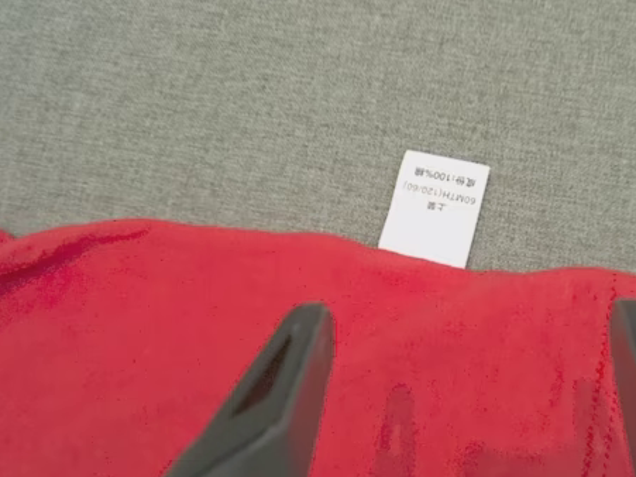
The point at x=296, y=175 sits 21.4 cm from the camera.
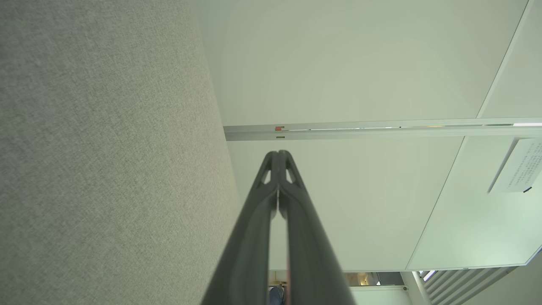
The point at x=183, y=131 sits 29.0 cm from the camera.
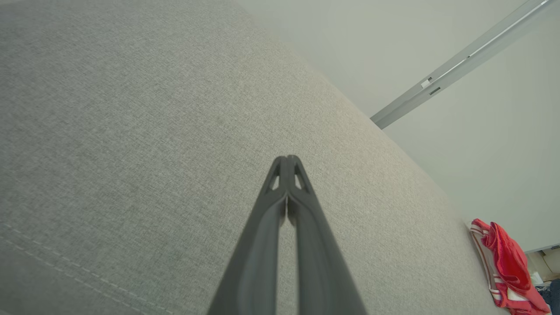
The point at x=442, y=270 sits 31.5 cm from the camera.
